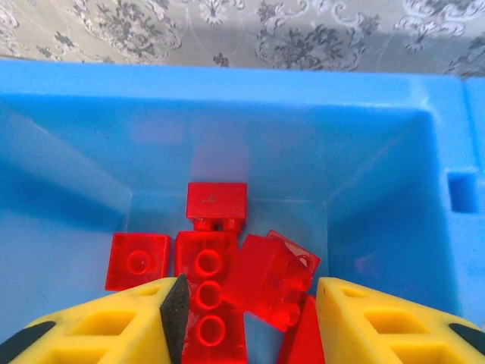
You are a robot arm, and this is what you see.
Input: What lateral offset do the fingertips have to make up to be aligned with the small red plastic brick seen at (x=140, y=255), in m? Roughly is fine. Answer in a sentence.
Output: Lining my fingers up with the small red plastic brick seen at (x=140, y=255) takes a sideways move of 0.06 m left.
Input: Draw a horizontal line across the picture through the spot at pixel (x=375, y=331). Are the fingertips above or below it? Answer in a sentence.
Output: The fingertips appear above the spot at pixel (x=375, y=331) in the picture.
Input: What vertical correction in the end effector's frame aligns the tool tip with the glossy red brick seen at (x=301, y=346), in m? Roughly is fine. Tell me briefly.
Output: Shift 0.06 m down.
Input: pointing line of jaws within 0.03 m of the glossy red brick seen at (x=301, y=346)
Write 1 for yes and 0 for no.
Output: 0
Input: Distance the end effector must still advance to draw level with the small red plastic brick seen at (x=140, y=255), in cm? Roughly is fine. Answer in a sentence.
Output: In the gripper's forward direction, the gap from the tips to the small red plastic brick seen at (x=140, y=255) measures 6 cm.
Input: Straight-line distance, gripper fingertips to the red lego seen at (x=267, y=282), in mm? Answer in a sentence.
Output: From the fingertips, the distance to the red lego seen at (x=267, y=282) comes to 40 mm.
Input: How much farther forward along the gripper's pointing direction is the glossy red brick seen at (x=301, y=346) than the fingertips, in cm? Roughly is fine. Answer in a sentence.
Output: The forward distance from the fingertips along the gripper's pointing direction to the glossy red brick seen at (x=301, y=346) is 2 cm.
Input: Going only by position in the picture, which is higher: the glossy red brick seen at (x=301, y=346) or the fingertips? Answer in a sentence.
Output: The fingertips are higher in the picture.
